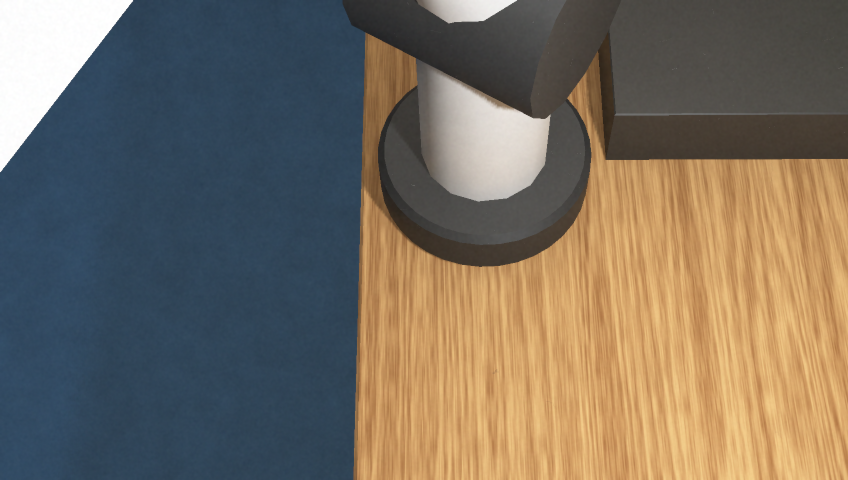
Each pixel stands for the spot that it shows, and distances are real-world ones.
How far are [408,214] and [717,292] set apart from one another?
0.602 ft

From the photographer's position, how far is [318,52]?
1891 millimetres

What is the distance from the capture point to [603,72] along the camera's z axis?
725 millimetres

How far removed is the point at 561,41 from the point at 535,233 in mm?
161

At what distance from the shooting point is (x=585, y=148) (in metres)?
0.68

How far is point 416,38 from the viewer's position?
53.8 centimetres

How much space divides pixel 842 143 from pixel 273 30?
1349 millimetres

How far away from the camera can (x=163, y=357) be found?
164.2 centimetres

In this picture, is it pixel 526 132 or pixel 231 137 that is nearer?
pixel 526 132

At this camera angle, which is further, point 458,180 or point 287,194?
point 287,194

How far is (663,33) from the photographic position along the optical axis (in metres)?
0.70

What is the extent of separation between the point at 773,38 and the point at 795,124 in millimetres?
56

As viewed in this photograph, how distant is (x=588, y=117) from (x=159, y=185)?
1164mm

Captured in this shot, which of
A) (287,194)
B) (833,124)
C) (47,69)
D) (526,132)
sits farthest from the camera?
(287,194)

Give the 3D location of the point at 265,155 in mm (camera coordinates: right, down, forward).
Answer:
(-245, -131, 1798)

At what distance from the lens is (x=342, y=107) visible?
1837 mm

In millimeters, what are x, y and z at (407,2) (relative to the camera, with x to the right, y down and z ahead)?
(-7, -107, 526)

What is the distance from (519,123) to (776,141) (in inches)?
7.27

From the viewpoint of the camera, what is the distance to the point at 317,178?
1776 mm

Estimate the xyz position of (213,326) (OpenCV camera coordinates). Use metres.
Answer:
(-0.301, 0.123, 1.662)

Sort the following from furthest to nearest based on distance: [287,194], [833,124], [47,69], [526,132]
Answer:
[287,194] → [833,124] → [526,132] → [47,69]

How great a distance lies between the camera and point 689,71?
0.69 meters

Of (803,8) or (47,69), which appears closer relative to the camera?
(47,69)
